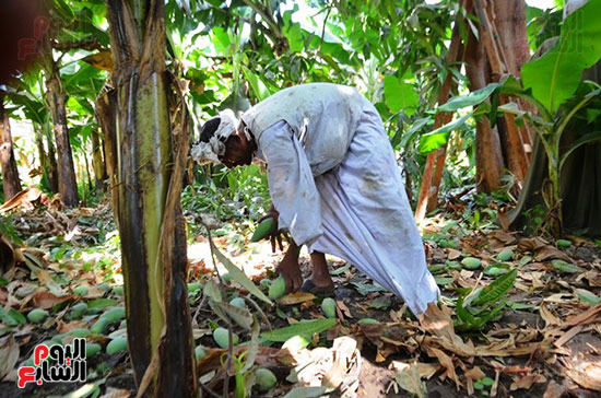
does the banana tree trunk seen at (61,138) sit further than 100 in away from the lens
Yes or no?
yes
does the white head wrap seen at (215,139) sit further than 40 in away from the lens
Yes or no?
yes
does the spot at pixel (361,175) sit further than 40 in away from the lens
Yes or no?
yes
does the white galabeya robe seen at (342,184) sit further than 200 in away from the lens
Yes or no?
no
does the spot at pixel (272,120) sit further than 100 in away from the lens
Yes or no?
no
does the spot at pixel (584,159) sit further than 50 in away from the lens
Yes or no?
yes
